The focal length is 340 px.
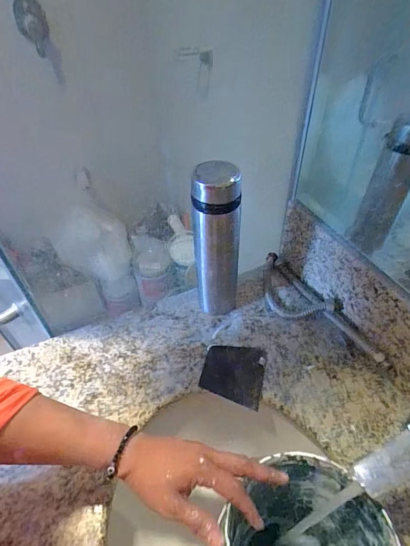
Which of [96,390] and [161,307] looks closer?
[96,390]

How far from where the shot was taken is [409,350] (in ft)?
1.537

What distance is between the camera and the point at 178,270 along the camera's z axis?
4.905 ft

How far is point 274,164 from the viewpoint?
791 mm

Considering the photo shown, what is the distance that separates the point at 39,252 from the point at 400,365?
150.5cm

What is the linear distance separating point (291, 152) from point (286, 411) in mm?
529

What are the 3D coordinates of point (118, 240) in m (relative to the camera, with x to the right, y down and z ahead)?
(-0.401, -0.150, 1.563)

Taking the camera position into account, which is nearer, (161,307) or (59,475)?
(59,475)

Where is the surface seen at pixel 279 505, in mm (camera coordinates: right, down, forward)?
(103, 322, 466)

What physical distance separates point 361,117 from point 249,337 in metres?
0.559

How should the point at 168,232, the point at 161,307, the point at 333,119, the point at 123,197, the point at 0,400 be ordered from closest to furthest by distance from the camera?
the point at 0,400 < the point at 161,307 < the point at 333,119 < the point at 123,197 < the point at 168,232

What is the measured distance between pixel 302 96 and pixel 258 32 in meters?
0.241

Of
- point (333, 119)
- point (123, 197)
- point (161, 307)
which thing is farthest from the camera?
point (123, 197)

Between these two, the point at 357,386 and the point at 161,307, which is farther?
the point at 161,307

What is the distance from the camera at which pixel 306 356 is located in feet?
1.860

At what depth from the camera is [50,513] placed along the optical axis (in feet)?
1.376

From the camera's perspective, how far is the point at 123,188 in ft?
4.451

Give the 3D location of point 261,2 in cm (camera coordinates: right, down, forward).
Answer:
(5.4, -25.9, 32.2)

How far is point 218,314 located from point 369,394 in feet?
0.897

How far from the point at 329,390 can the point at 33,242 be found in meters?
1.441

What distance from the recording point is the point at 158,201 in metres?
1.454

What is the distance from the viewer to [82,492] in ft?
1.428

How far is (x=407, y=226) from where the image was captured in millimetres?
802
